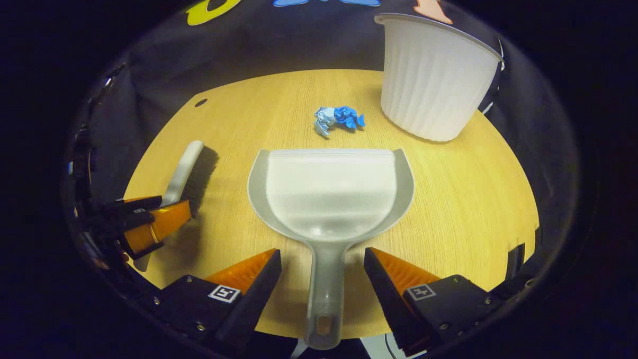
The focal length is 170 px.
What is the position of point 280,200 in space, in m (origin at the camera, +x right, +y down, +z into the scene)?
(-0.049, 0.031, 0.213)

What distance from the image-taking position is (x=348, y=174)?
227mm

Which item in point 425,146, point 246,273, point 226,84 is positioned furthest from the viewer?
point 226,84

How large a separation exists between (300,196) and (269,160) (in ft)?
0.263

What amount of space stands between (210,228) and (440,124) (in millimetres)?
406

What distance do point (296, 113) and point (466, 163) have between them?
36.1 cm

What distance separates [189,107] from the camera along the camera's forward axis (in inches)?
16.97

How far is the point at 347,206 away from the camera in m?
0.204

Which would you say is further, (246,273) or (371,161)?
(371,161)

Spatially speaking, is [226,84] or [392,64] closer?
[392,64]

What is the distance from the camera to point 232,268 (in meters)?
0.100

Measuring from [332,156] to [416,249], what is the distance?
18.3cm

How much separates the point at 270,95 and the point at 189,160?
11.51 inches

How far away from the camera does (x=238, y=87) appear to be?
0.447 metres

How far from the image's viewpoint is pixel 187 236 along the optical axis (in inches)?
7.51

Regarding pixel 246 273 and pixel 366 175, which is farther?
pixel 366 175

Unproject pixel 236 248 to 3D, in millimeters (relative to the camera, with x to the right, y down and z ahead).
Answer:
(-108, 101, 185)

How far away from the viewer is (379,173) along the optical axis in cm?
22.3

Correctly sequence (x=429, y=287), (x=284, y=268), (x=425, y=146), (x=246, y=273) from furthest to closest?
(x=425, y=146) → (x=284, y=268) → (x=246, y=273) → (x=429, y=287)

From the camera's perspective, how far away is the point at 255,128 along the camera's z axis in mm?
306

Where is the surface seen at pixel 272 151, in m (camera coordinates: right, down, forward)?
(-0.071, -0.048, 0.250)

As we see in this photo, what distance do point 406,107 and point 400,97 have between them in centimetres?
2.2

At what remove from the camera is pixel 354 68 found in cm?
46.6
